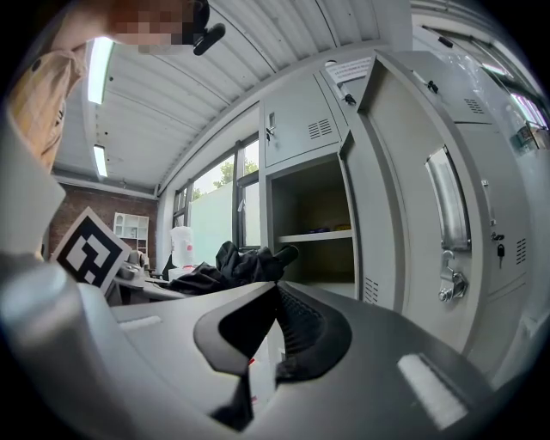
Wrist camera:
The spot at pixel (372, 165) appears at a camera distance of 16.7 cm.
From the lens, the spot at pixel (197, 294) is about 13.2 cm away.
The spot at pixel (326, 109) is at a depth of 32.4 cm.
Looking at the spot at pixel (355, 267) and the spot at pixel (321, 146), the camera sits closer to the spot at pixel (355, 267).
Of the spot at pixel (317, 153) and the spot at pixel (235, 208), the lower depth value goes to the spot at pixel (317, 153).
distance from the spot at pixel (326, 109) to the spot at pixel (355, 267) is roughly 46.0 cm
